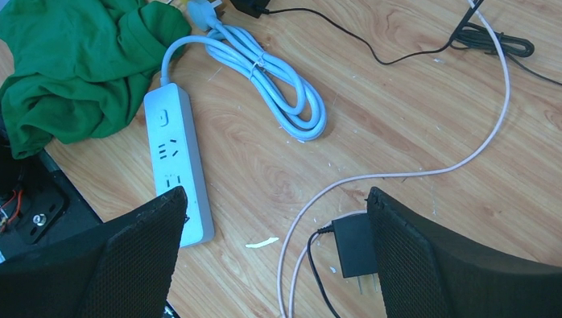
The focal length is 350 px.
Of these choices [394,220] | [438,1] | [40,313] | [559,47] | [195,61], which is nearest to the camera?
[40,313]

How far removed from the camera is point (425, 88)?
31.9 centimetres

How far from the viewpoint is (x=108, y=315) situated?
8.9cm

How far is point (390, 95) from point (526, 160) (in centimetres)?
12.7

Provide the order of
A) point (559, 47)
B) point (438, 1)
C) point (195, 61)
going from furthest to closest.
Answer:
1. point (195, 61)
2. point (438, 1)
3. point (559, 47)

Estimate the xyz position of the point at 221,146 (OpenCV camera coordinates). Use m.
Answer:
(-0.063, -0.013, 0.372)

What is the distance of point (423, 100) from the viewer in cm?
31.8

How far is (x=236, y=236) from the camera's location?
0.35 metres

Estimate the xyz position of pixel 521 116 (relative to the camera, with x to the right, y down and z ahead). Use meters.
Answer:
(0.207, -0.037, 0.289)

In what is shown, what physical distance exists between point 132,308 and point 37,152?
440mm

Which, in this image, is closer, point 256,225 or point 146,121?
point 256,225

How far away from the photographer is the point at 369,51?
1.129 feet

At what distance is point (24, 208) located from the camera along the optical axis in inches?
16.86

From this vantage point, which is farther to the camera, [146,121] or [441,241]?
[146,121]

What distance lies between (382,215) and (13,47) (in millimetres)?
582

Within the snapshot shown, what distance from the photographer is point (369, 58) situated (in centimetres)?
34.2

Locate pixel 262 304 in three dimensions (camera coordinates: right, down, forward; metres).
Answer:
(-0.017, 0.135, 0.325)

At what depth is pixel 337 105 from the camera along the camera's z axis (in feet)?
1.12

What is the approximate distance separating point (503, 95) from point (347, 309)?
0.764 feet

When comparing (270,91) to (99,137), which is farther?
(99,137)

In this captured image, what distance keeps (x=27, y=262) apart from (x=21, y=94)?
41.9cm

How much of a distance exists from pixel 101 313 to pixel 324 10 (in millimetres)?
357

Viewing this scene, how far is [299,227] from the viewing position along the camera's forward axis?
329mm
